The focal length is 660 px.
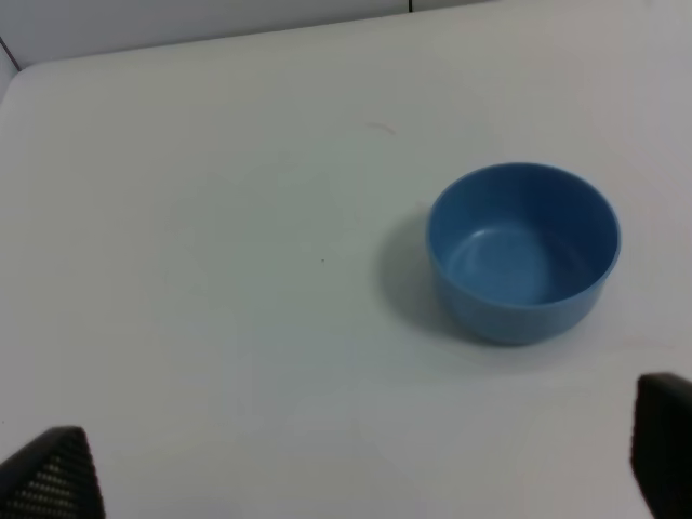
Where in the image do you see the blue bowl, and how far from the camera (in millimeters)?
(524, 252), 462 millimeters

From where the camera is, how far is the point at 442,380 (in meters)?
0.411

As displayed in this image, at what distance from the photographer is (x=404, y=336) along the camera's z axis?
43.4 cm

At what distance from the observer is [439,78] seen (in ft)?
2.020

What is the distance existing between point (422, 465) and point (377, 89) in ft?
1.192

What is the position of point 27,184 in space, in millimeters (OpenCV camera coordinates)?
(-274, -62, 574)

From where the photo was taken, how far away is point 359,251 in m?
0.487

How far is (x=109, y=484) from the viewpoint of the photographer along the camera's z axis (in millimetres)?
388

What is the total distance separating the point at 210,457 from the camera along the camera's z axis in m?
0.393

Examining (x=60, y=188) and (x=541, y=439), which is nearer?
(x=541, y=439)

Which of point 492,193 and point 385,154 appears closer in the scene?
point 492,193

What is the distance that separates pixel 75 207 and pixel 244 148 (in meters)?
0.149

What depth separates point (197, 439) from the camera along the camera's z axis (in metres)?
0.401

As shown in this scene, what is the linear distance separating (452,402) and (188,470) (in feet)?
0.531

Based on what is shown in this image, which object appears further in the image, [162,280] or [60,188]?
[60,188]

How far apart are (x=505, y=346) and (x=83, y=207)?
356 mm

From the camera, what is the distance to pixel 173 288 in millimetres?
481

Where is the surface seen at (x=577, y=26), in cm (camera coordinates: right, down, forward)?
(22.7, -22.4, 64.7)
